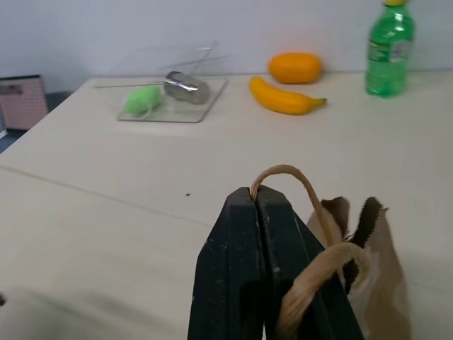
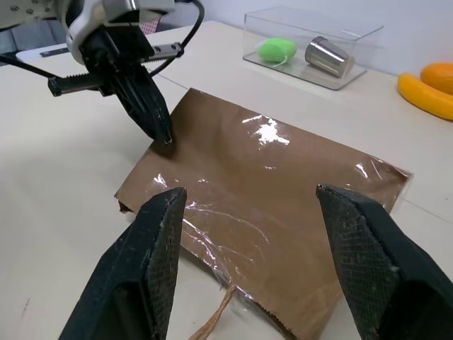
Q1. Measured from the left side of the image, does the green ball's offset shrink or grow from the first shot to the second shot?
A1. grow

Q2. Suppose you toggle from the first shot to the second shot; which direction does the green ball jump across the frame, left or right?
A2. right

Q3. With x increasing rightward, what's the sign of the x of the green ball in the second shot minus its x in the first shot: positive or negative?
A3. positive

